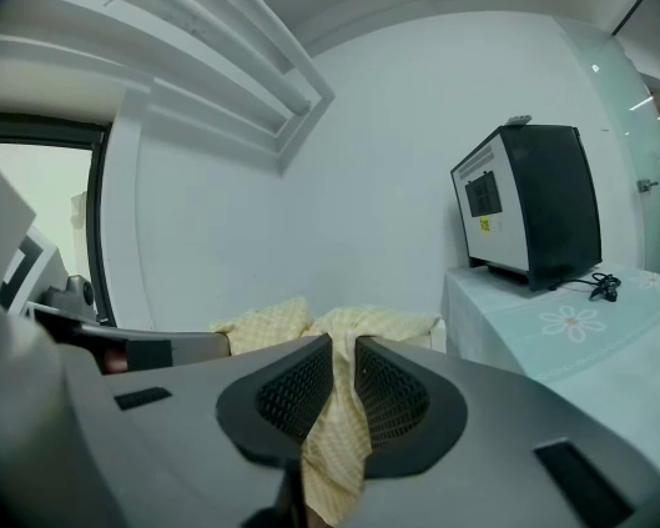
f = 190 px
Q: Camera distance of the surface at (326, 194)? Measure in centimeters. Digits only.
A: 115.5
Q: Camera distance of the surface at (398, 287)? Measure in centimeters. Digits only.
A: 104.8
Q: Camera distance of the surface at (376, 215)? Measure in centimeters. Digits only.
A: 104.0
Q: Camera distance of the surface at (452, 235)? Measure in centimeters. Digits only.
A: 87.6
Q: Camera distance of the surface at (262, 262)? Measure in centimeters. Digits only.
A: 105.1
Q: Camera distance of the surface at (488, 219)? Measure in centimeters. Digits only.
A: 52.0
